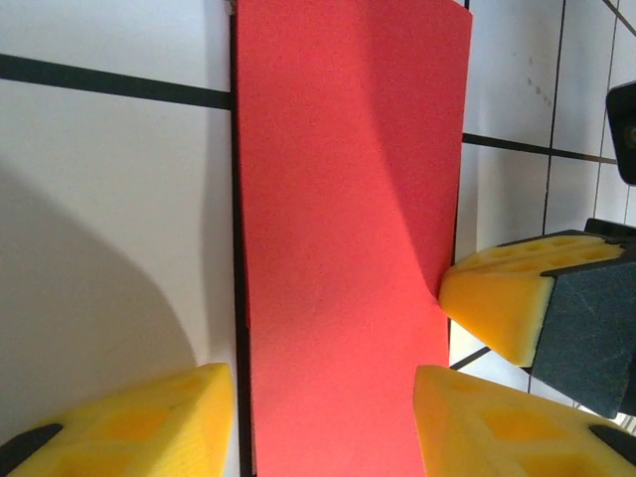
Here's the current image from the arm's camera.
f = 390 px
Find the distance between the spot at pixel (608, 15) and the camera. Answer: 10.2 inches
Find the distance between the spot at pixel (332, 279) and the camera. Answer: 4.6 inches
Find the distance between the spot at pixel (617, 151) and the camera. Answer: 6.6 inches
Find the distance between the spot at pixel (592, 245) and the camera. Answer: 5.8 inches
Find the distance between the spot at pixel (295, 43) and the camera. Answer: 3.9 inches
